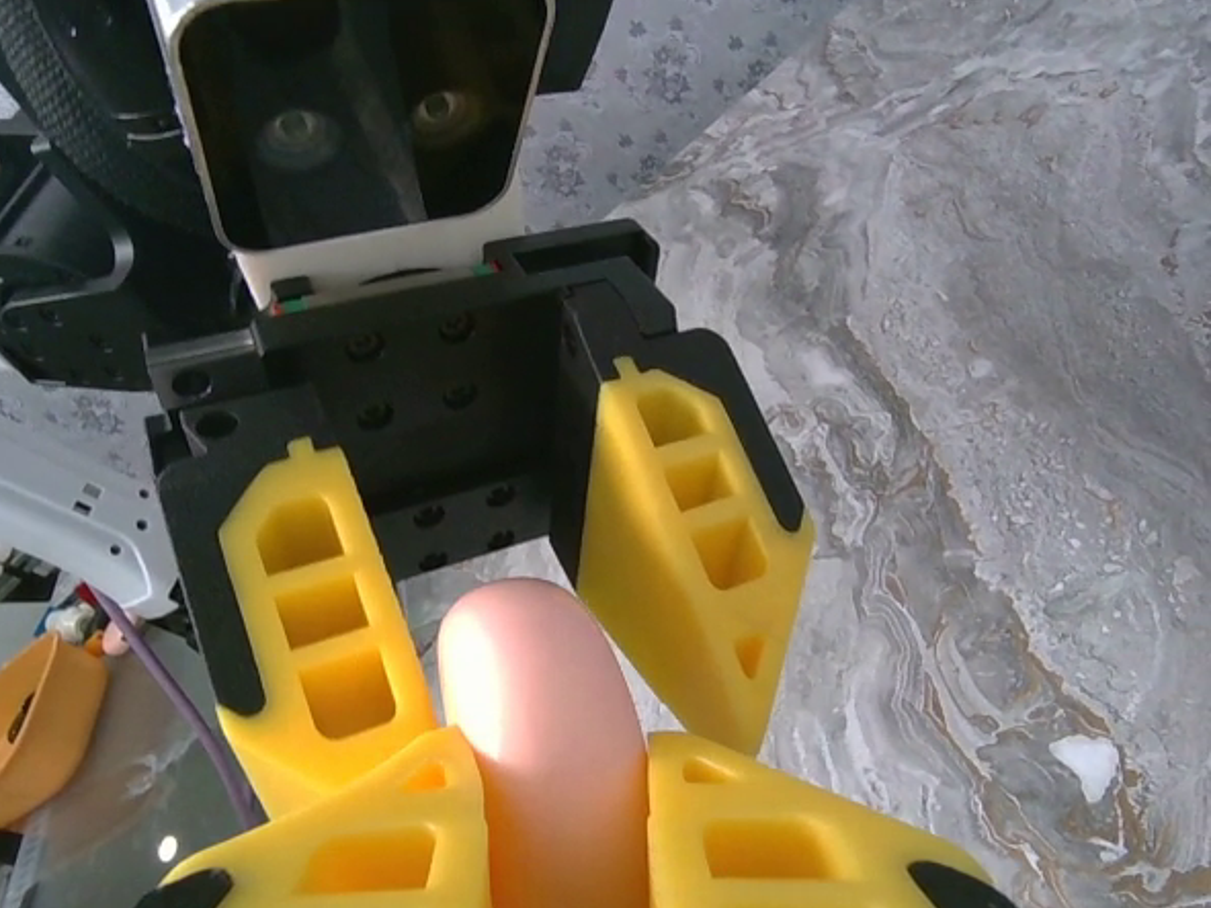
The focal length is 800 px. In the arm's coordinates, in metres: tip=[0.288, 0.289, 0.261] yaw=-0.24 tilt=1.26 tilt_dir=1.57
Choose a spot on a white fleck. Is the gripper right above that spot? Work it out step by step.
White fleck: pixel (1091, 755)
Spot straight below the gripper: (567, 777)
Error right in the image ≈ 0.045 m
Error up in the image ≈ 0.072 m
Image right, in the arm's axes = (cos(yaw), sin(yaw)) = (cos(-0.24), sin(-0.24)) = (0.971, -0.238)
Image up, in the arm's axes = (-sin(yaw), cos(yaw)) = (0.238, 0.971)
Move = error right * image right + error up * image up = 0.045 * (0.971, -0.238) + 0.072 * (0.238, 0.971) = (0.061, 0.059) m
Target = tip + move = (0.288, 0.289) + (0.061, 0.059) = (0.349, 0.348) m
Length of the move = sqrt(0.061^2 + 0.059^2) = 0.085 m
Lined up (within 0.02 m)? 0.085 >= 0.02, so no
